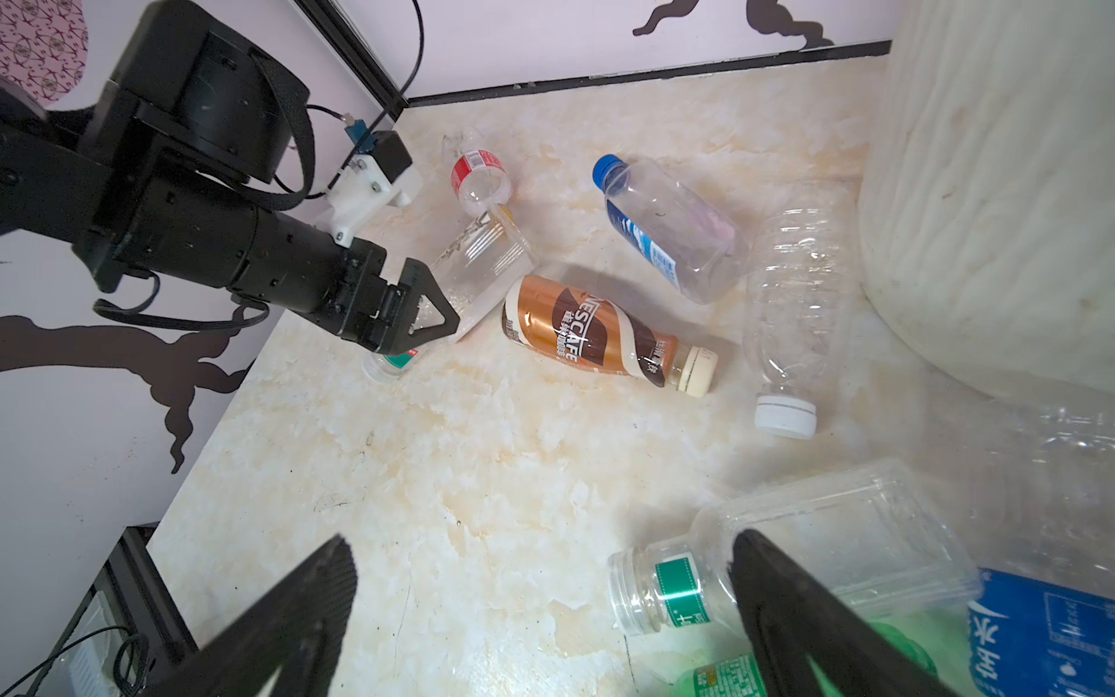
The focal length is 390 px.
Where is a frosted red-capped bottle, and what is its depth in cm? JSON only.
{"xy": [478, 175], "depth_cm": 41.5}
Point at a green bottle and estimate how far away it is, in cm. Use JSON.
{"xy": [729, 671], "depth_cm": 19.3}
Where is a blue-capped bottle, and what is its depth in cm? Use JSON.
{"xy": [687, 238], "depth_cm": 28.3}
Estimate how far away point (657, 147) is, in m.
0.399
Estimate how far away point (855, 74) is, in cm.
33.5
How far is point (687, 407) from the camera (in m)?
0.290
